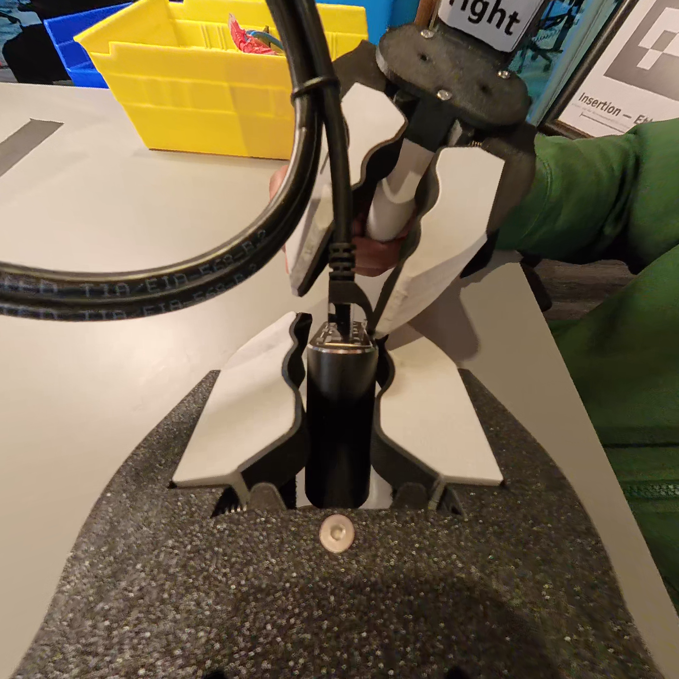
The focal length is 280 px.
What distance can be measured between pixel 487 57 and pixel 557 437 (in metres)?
0.22

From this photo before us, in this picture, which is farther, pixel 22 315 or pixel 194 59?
pixel 194 59

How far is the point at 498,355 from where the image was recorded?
0.23 m

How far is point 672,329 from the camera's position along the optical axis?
8.03 inches

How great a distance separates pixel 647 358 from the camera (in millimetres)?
213

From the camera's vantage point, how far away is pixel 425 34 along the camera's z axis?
13.0 cm

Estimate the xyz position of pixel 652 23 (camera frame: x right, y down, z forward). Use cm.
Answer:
(44.3, -44.7, 40.3)

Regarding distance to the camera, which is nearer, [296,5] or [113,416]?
[296,5]

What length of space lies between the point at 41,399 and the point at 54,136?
40.2 cm

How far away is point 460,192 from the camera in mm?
107

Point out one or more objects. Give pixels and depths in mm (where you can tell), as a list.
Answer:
- blue bin [69, 47]
- pale desk [110, 227]: 289 mm
- thin band [312, 86]
- green sleeve [587, 184]: 243 mm
- slim black switch [340, 415]: 82 mm
- yellow bin [191, 95]: 311 mm

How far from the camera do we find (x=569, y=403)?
0.21 metres

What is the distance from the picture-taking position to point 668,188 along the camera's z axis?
0.23m

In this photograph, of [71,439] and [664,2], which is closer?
[71,439]

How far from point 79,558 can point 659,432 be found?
301mm

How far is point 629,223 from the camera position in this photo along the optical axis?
10.08 inches

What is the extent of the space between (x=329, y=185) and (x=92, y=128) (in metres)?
0.51

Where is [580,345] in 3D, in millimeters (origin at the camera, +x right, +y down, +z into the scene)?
(225, 5, 266)
